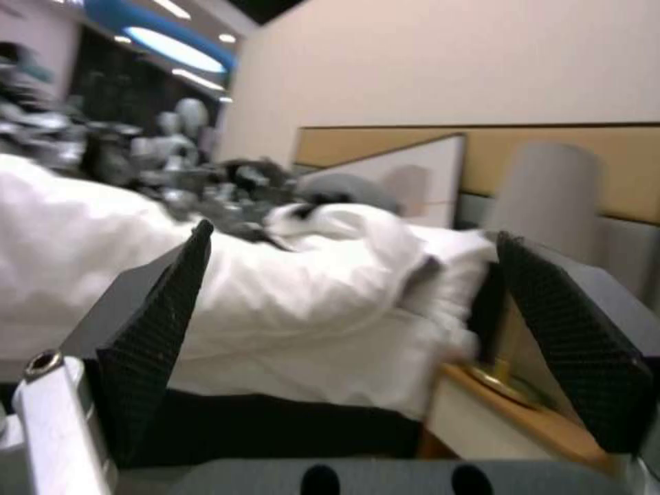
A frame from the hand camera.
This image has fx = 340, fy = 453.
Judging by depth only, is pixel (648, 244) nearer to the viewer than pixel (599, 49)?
Yes
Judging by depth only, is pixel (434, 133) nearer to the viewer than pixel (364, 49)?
Yes
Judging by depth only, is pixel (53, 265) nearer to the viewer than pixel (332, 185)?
Yes
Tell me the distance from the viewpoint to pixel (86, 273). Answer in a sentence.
The range from the camera to pixel (86, 273) is 48.4 cm.
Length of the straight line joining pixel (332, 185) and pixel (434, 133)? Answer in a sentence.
A string stretched from pixel (332, 185) to pixel (434, 133) would measure 48.4 cm.
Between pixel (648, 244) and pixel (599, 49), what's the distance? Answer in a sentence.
The actual distance between pixel (648, 244) and pixel (599, 49) is close to 51.8 cm.
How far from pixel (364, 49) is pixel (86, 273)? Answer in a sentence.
The 3D distance between pixel (86, 273) and pixel (364, 49) comes to 197.2 cm.
